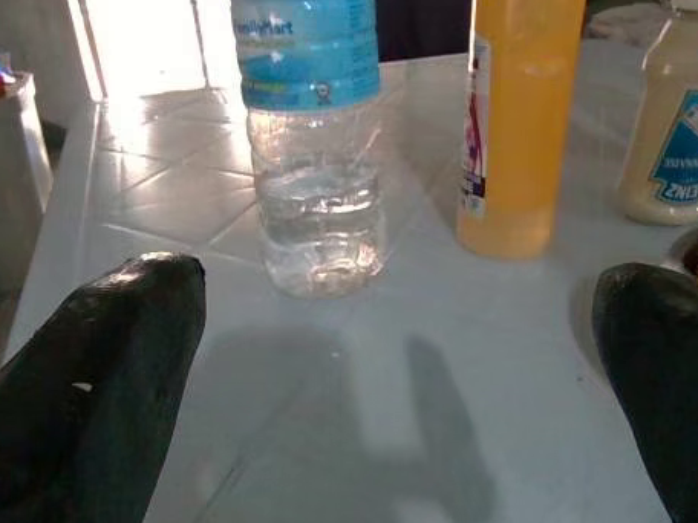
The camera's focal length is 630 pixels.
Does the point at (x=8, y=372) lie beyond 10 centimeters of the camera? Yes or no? No.
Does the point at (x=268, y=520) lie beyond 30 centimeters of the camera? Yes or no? No.
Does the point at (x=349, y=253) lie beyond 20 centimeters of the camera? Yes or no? Yes.
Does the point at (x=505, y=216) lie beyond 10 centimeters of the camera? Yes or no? Yes.
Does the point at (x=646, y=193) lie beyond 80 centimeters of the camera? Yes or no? No.
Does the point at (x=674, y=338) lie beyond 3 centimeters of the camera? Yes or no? Yes.
